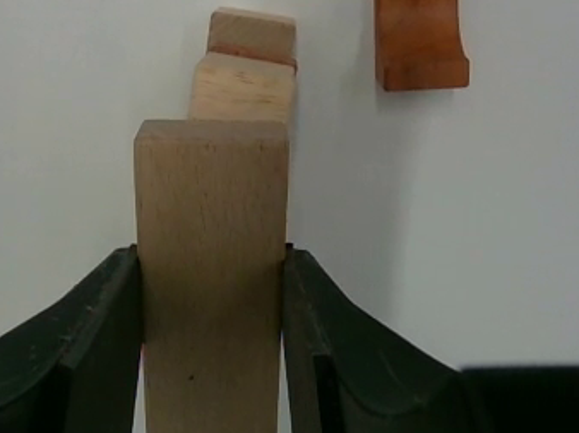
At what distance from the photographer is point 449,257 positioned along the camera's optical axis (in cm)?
29.2

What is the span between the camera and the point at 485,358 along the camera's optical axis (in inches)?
12.19

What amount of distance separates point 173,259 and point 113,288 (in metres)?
0.019

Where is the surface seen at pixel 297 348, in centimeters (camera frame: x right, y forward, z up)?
(0.1, 11.0, -2.1)

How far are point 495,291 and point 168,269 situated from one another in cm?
20.1

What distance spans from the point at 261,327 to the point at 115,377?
0.117 ft

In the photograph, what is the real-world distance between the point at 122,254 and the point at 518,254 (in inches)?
7.97

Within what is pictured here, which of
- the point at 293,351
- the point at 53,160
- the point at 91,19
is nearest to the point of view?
the point at 293,351

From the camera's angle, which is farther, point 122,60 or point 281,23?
point 122,60

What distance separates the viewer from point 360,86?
267mm

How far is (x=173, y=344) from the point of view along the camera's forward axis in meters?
0.139

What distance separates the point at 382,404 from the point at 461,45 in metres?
0.203

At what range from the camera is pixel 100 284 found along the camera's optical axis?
11.7cm

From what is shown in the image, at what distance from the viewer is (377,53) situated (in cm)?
25.2

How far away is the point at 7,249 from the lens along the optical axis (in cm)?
29.3

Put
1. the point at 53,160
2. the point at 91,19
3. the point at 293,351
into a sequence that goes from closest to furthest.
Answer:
the point at 293,351 < the point at 91,19 < the point at 53,160

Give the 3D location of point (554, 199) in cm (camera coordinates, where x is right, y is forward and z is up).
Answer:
(10.8, 28.3, 0.7)

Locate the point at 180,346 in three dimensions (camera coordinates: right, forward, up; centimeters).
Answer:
(-2.3, 13.9, -2.7)

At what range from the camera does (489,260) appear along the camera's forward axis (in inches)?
11.52

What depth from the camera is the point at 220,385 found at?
0.473 feet

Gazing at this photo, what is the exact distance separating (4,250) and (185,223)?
0.197 meters

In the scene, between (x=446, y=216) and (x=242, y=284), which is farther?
(x=446, y=216)

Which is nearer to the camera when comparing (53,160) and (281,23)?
(281,23)
